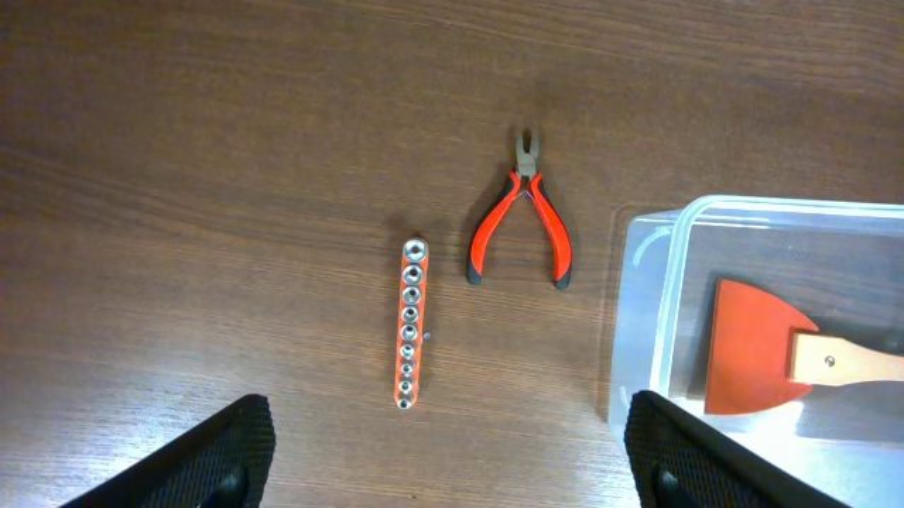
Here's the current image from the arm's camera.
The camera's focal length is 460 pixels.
In which horizontal direction must the wooden handle be translated to be centred in the frame?
Answer: Left.
Which sideways direction should the gripper take to line up with the container at (814, 251)?
Answer: Right.
Looking at this image, which object is farther from the gripper's fingertips: the orange blade or the orange socket strip?
Answer: The orange blade.
